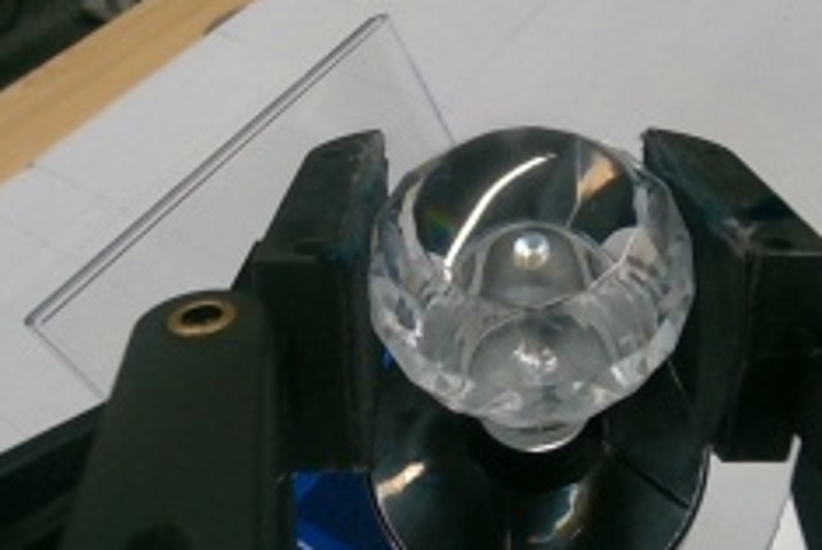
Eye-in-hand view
<question>Before I do anything, I need to know how wide the faceted crystal knob is. Measure in centimeters. Tell me briefly.</question>
<answer>Probably around 3.6cm.</answer>
<question>Range to the faceted crystal knob, in centimeters? Tell me briefly.</question>
<answer>Looks like 8.6cm.</answer>
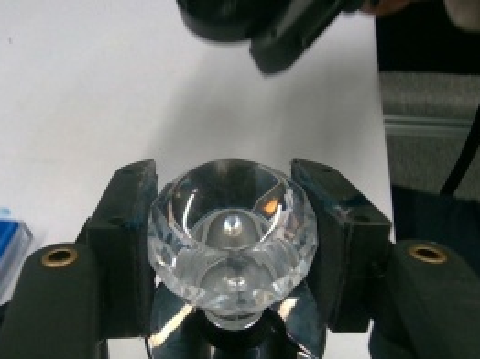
<question>Range to the faceted crystal knob, in centimeters? Tell me briefly.</question>
<answer>Looks like 8.6cm.</answer>
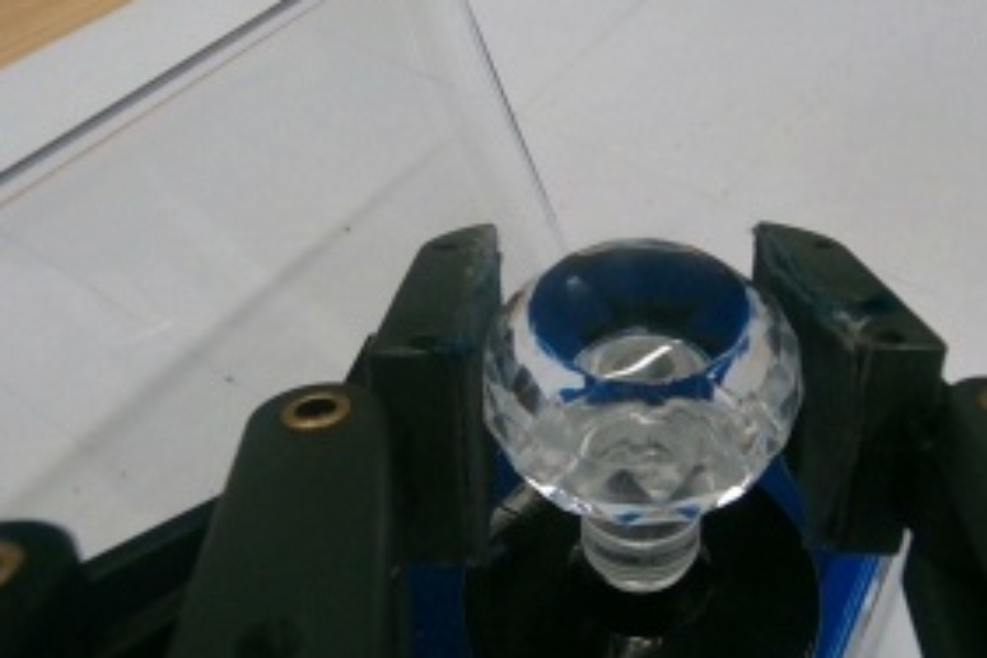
<question>Range to the faceted crystal knob, in centimeters? Tell me briefly.</question>
<answer>Looks like 8.9cm.</answer>
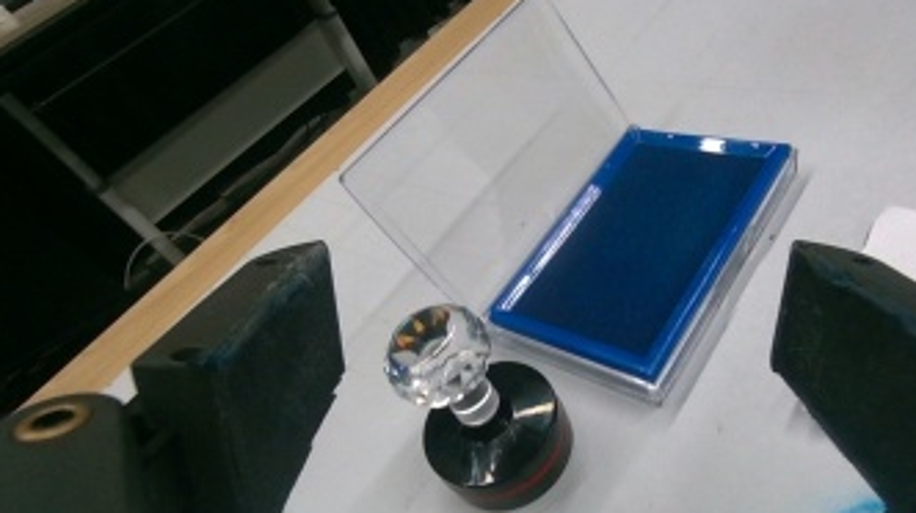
<question>Range to the faceted crystal knob, in centimeters? Tell me briefly.</question>
<answer>Looks like 18.0cm.</answer>
